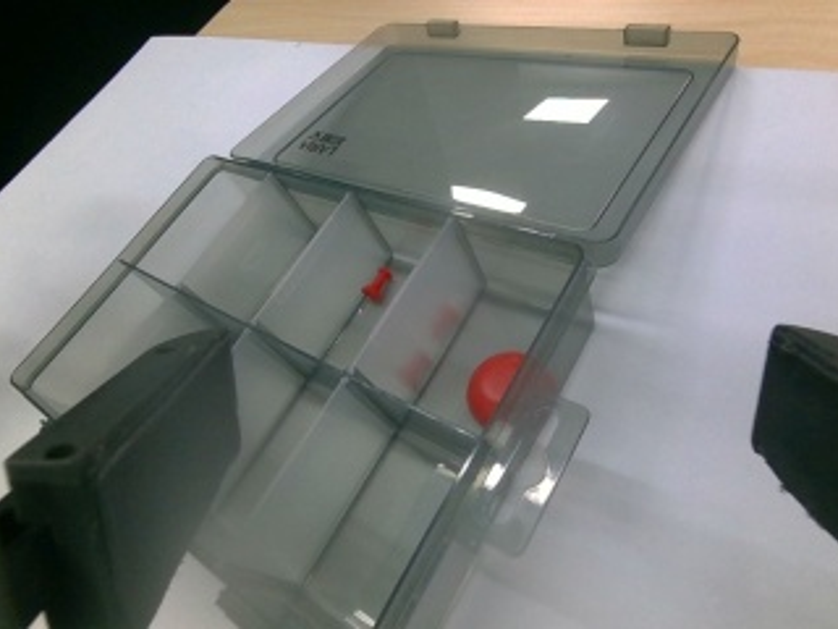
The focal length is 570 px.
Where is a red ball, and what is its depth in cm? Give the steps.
Pixel: (491, 381)
Edge pixels: (472, 414), (506, 352)
Size in the image = √((506 − 472)² + (414 − 352)²) = 71 px
Real size ≈ 2.4 cm
Depth = focal length × real size / size in the image = 570 × 2.4 / 71 = 19.3 cm
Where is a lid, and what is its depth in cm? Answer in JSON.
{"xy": [517, 124], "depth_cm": 26.5}
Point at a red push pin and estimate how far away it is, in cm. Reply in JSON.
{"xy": [375, 289], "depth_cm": 23.7}
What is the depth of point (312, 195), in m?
0.25
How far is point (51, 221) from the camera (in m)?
0.38
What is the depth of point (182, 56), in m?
0.44
